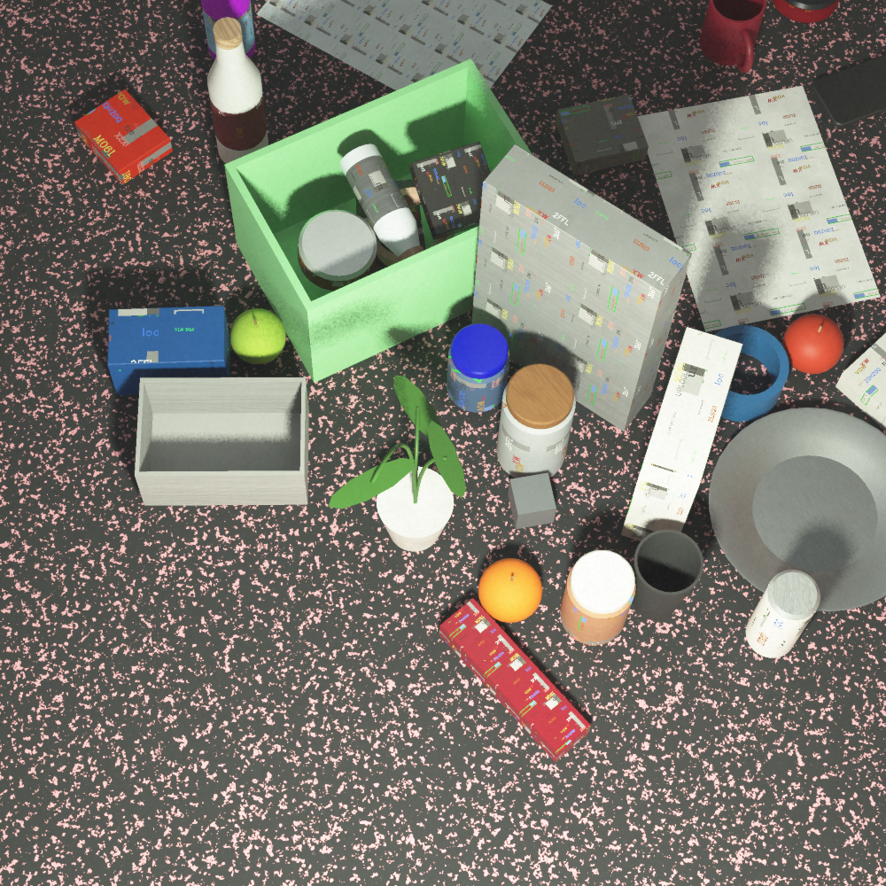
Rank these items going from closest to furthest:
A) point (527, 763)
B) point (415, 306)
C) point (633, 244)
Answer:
point (633, 244) → point (527, 763) → point (415, 306)

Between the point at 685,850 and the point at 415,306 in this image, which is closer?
the point at 685,850

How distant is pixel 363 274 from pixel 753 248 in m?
0.476

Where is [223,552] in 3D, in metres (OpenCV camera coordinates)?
(-0.235, 0.117, 1.995)

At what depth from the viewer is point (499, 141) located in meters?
2.063

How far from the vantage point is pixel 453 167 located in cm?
200.5

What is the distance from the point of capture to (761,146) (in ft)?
7.279

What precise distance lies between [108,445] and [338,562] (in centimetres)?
28.8

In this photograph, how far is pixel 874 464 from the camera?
6.700 ft

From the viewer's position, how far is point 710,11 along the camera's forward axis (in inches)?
86.92

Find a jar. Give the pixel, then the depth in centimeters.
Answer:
[535, 421], 189.8 centimeters

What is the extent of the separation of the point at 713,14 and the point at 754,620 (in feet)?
2.444

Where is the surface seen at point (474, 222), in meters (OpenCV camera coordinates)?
(0.034, -0.237, 2.003)

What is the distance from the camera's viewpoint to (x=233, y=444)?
2.043 metres

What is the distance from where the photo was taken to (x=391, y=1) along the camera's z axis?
2.292 m

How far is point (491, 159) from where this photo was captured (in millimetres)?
2118

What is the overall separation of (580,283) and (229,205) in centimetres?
51.3
